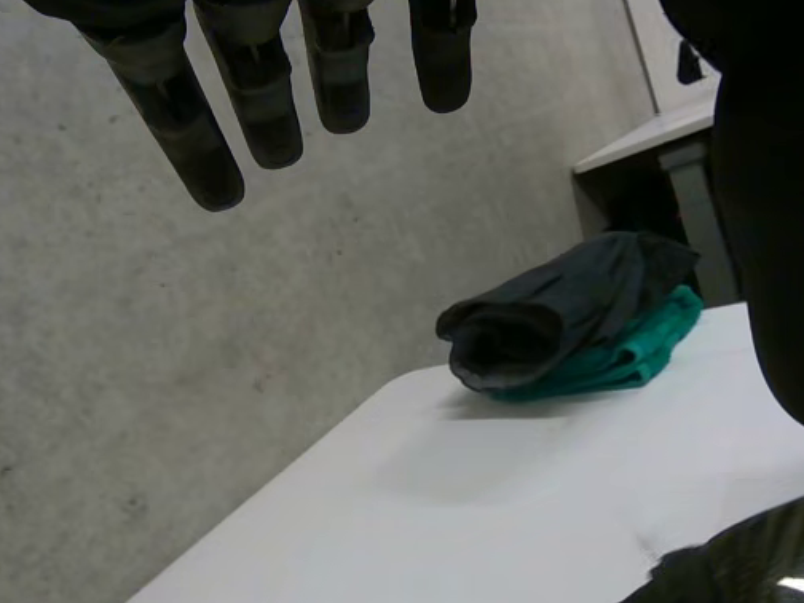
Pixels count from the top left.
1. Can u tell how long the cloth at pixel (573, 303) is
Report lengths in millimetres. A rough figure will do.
273 millimetres
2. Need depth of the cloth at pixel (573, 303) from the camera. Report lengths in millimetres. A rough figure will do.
554 millimetres
